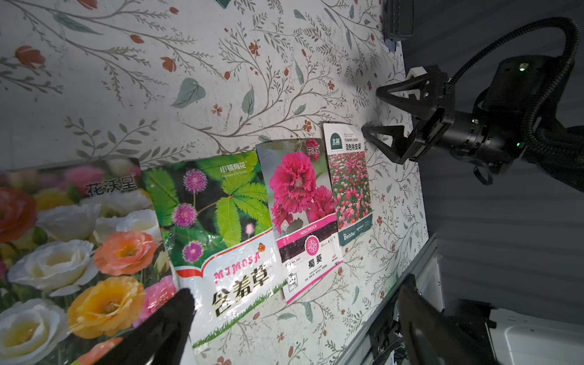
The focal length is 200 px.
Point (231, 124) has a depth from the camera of 21 centimetres.
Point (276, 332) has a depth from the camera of 23 centimetres.
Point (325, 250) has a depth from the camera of 29 centimetres.
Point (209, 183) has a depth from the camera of 19 centimetres.
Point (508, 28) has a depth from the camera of 44 centimetres.
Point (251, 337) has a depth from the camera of 21 centimetres.
